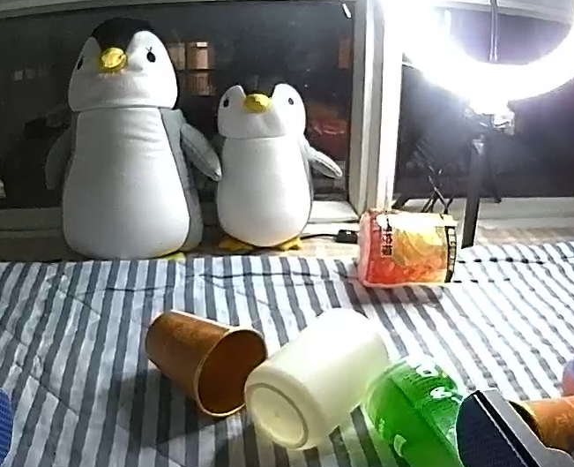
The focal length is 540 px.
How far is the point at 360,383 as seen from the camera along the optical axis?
389 mm

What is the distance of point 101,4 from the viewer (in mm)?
642

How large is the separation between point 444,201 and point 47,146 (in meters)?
0.58

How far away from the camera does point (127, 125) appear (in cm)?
59.5

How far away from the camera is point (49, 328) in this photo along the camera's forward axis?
50.4 cm

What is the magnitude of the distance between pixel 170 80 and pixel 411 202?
15.53 inches

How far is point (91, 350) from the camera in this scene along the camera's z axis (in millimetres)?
481

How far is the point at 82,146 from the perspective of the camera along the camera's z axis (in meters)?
0.61

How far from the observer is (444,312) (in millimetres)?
562

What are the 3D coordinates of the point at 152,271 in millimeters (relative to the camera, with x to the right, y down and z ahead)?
(-153, 44, 610)

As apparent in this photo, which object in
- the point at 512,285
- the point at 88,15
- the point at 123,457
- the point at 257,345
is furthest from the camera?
the point at 88,15

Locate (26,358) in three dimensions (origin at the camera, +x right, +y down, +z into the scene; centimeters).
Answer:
(-24.3, 11.9, 45.8)

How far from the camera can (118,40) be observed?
1.882ft

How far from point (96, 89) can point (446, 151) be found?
18.79 inches

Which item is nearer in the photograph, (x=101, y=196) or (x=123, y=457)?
(x=123, y=457)

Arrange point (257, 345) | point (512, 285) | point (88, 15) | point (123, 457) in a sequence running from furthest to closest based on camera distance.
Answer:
point (88, 15) > point (512, 285) > point (257, 345) > point (123, 457)

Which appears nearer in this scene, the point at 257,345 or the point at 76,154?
the point at 257,345

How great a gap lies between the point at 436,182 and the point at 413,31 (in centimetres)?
23.6

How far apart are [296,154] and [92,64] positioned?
0.883 ft

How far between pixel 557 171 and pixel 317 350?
0.66 meters

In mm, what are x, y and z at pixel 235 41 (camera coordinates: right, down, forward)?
(-66, -260, 704)

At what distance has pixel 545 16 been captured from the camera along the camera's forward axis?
66.7cm

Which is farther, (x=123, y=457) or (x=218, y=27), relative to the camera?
(x=218, y=27)
